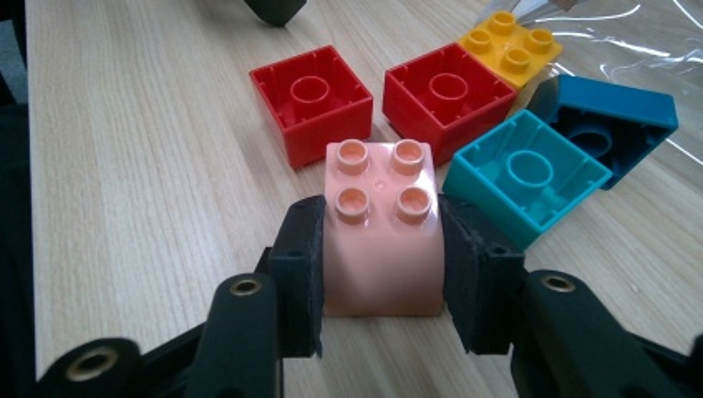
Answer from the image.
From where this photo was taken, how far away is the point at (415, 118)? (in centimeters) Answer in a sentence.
The camera is separated from the point at (415, 118) by 11.9 cm.

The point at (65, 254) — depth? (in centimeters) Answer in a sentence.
Seen from the camera, the point at (65, 254) lies at a depth of 11.2 cm.

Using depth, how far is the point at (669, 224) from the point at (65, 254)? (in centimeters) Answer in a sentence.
Measured in 3D, the distance from the point at (669, 224) to the point at (65, 254) is 19.3 cm.

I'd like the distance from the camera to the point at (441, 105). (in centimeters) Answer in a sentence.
The point at (441, 105) lies at roughly 11.7 cm from the camera.

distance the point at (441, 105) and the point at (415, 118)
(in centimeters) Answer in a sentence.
distance from the point at (441, 105) to the point at (415, 118) is roughly 0.9 cm

